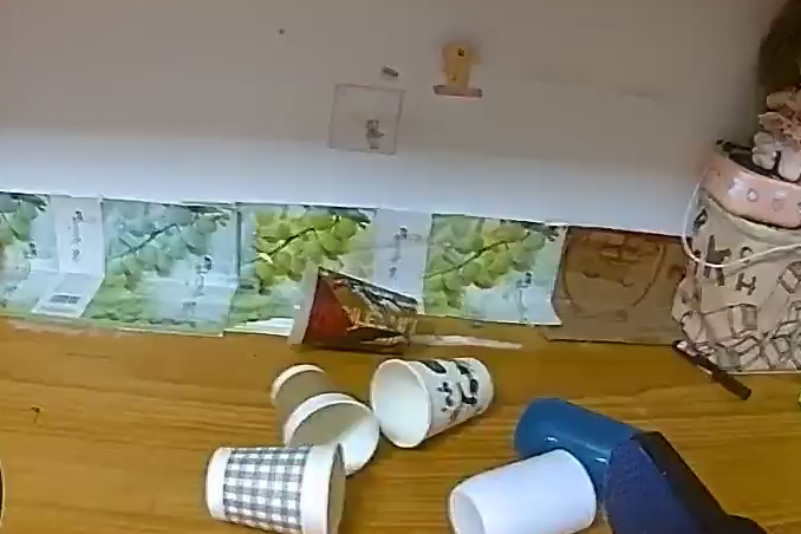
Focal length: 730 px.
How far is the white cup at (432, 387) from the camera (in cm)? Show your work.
True span ≈ 6.2 cm
Opposite edges: (432, 359), (432, 436)
Span in the image = 436 - 359 = 77 px
Depth = focal length × true span / span in the image = 730 × 6.2 / 77 = 58.8 cm
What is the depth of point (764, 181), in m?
0.636
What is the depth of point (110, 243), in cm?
81.2
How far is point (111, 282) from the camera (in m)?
0.815
